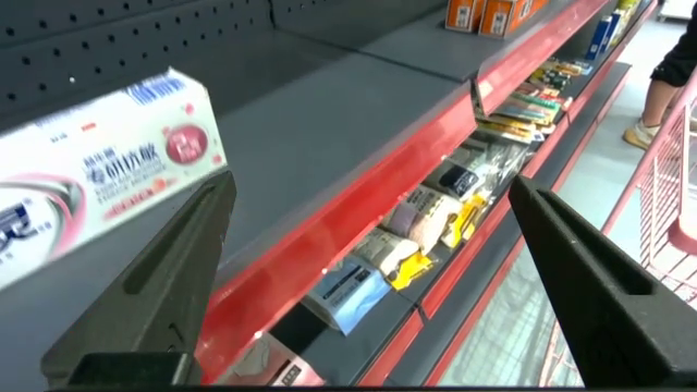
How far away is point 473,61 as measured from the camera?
1.283 ft

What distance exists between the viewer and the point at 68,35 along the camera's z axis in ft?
1.15

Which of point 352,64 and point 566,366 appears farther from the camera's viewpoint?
point 566,366

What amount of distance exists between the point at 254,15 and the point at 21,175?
0.39 meters

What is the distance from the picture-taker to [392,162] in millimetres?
280

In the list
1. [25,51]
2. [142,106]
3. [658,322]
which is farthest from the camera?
[25,51]

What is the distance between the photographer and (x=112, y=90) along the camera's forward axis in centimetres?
37.9

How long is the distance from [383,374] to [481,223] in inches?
14.85

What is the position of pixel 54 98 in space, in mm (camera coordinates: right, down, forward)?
(-289, -103, 358)

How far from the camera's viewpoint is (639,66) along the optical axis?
8.065 feet

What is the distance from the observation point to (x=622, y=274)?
0.09 meters

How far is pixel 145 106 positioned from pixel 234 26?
12.35 inches

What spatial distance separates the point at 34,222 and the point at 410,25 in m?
0.47

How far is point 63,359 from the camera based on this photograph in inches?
2.56

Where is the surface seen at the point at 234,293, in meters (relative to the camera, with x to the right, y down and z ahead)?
(-0.061, 0.050, 0.197)

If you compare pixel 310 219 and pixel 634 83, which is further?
pixel 634 83

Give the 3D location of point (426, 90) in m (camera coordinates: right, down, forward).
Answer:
(0.077, -0.107, 0.345)

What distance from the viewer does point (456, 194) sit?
0.73m

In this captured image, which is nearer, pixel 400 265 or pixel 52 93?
pixel 52 93

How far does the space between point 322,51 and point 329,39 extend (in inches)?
1.56

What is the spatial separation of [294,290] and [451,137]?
0.681 feet

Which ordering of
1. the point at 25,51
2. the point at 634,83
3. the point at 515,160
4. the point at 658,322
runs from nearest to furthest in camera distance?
the point at 658,322 < the point at 25,51 < the point at 515,160 < the point at 634,83

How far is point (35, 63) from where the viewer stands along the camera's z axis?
1.115 feet
